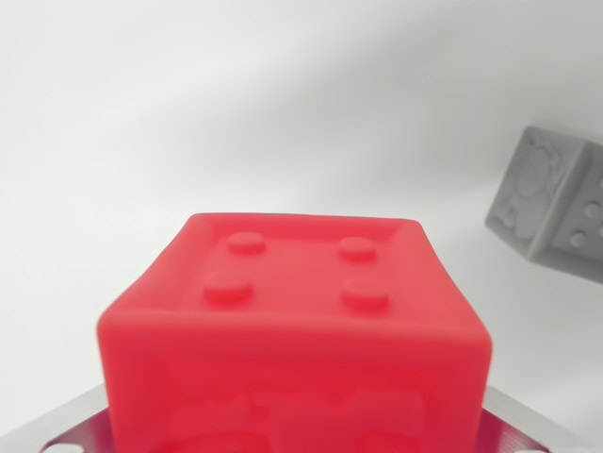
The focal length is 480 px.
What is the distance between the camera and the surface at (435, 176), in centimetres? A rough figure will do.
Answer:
About 24 centimetres.
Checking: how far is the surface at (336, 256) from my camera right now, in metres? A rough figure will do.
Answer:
Maybe 0.09 metres.
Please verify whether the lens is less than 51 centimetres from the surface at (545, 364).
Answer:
Yes.
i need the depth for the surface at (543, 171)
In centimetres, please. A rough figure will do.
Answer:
21 centimetres, roughly.
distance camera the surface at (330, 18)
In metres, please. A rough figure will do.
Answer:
I'd estimate 0.22 metres.
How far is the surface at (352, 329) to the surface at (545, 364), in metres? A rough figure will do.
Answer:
Just about 0.25 metres.
